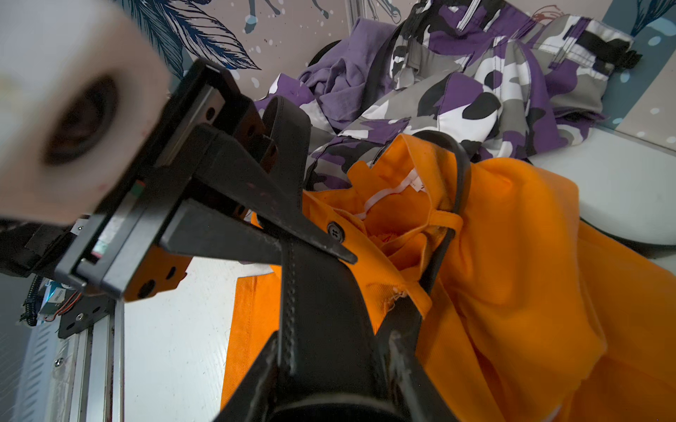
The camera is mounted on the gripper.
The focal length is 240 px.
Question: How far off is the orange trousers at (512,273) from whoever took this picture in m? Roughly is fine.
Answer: around 0.16 meters

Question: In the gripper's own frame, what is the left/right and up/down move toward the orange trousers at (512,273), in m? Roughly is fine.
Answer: 0.12 meters right, 0.02 meters down

